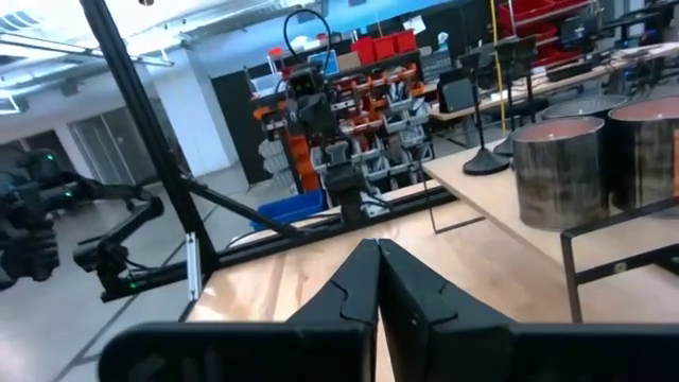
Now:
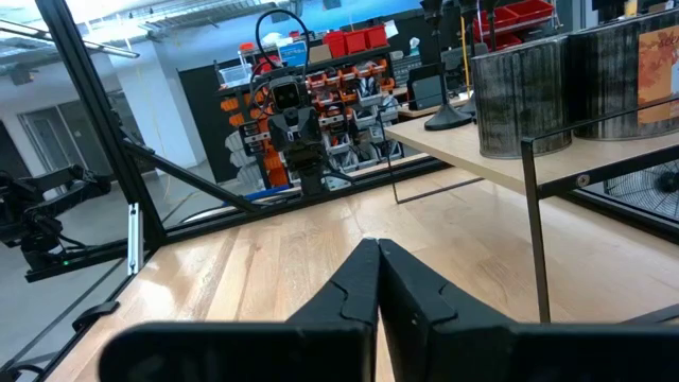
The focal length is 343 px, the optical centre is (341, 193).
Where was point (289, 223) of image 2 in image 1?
[331, 250]
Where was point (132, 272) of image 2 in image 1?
[192, 297]
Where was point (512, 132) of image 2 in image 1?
[551, 208]
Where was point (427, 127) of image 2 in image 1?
[464, 171]
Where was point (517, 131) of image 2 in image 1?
[555, 208]
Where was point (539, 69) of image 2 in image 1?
[577, 157]
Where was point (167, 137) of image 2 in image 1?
[201, 141]
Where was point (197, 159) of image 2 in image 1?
[230, 161]
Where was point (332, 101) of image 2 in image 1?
[362, 107]
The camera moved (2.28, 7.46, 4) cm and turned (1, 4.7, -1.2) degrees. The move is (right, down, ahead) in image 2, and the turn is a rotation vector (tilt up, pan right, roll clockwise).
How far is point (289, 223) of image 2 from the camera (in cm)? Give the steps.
In image 1: (331, 250)
Lens distortion: small
Corrected for the turn = (331, 250) rotated by (-1, -4.7, 1.2) degrees = (301, 256)
Shift in y = 256 − 223 = 33 px
Pixels from centre = 256 − 193 = 63 px
Depth = (focal length × move down − pixels from centre × move ahead) ÷ shift = (343 × 7.46 − 63 × 4) ÷ 33 = (2558.78 − 252) ÷ 33 = 2306.78 ÷ 33 = 69.9 cm
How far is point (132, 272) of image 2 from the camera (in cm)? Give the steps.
In image 1: (192, 297)
Lens distortion: small
Corrected for the turn = (192, 297) rotated by (-1, -4.7, 1.2) degrees = (154, 304)
Shift in y = 304 − 272 = 32 px
Pixels from centre = 304 − 193 = 111 px
Depth = (focal length × move down − pixels from centre × move ahead) ÷ shift = (343 × 7.46 − 111 × 4) ÷ 32 = (2558.78 − 444) ÷ 32 = 2114.78 ÷ 32 = 66.1 cm
